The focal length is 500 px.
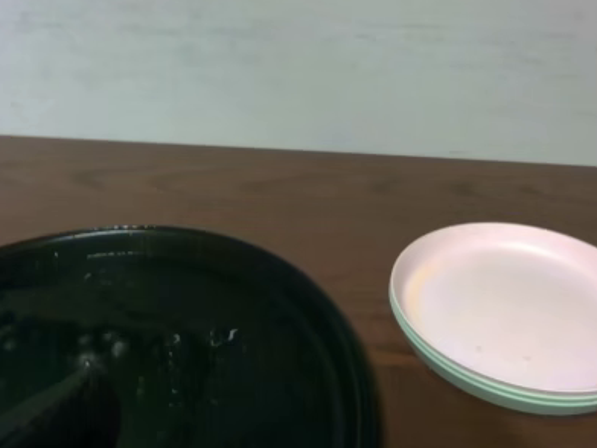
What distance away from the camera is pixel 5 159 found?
23.99 inches

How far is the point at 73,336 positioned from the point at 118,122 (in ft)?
1.19

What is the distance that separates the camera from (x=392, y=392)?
0.978 feet

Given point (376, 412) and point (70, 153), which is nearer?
point (376, 412)

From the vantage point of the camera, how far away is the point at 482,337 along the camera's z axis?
327 millimetres

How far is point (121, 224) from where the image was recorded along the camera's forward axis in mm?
473

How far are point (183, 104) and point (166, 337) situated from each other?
0.35 meters

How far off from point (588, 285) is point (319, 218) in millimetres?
240

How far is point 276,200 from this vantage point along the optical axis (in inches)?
20.07

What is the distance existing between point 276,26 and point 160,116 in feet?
0.60

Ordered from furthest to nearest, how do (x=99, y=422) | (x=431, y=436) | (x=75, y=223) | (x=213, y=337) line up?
1. (x=75, y=223)
2. (x=213, y=337)
3. (x=431, y=436)
4. (x=99, y=422)

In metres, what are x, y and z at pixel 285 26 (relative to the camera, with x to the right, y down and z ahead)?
(-0.013, -0.217, 0.543)

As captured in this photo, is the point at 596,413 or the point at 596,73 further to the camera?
the point at 596,73

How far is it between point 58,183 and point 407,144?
39.5 centimetres

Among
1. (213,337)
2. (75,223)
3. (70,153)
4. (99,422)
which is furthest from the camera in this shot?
(70,153)

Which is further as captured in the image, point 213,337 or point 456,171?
point 456,171

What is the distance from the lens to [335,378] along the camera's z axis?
11.93 inches

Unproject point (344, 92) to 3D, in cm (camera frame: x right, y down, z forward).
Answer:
(5.5, -15.4, 57.3)

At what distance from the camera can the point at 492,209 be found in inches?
19.16

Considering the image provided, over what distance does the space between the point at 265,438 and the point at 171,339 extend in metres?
0.10

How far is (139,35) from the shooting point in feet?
1.88

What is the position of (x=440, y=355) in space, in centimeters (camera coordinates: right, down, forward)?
(8.7, 8.0, 29.4)

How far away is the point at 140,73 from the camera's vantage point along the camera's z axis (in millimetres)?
597
